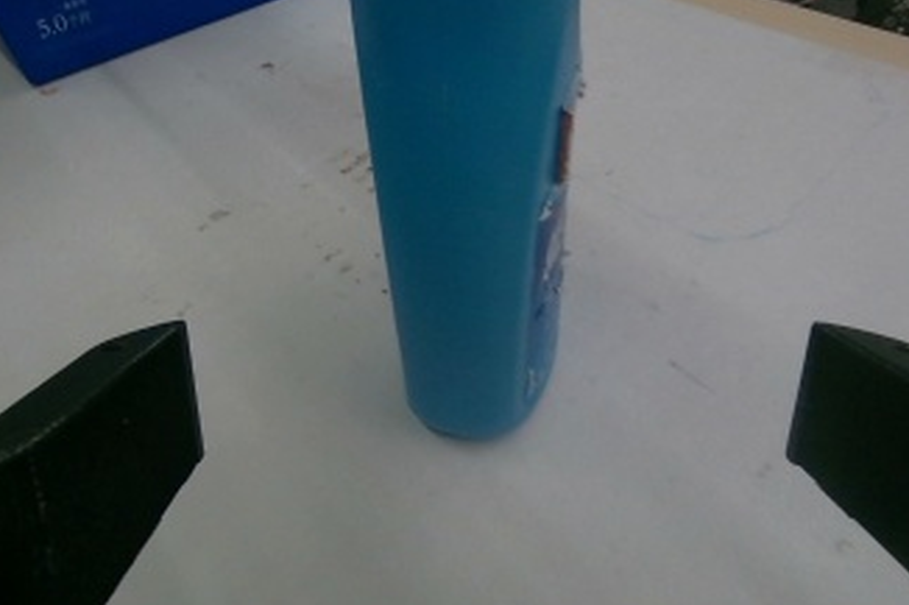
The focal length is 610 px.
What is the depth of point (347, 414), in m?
0.21
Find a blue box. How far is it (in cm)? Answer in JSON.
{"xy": [71, 20], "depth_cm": 36.9}
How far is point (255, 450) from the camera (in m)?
0.20
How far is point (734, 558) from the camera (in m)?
0.17
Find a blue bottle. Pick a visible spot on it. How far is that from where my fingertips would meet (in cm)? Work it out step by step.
Where the fingertips would meet: pixel (484, 341), depth ≈ 11.2 cm
Blue bottle: pixel (469, 46), depth ≈ 10.7 cm
Forward = object depth - fingertip depth = 10.7 - 11.2 = -0.5 cm
Right of the fingertips ≈ -0.3 cm
Down from the fingertips ≈ -5.2 cm
Straight-line distance = sqrt(forward^2 + right^2 + down^2) = sqrt((-0.5)^2 + (-0.3)^2 + (-5.2)^2) = 5.2 cm
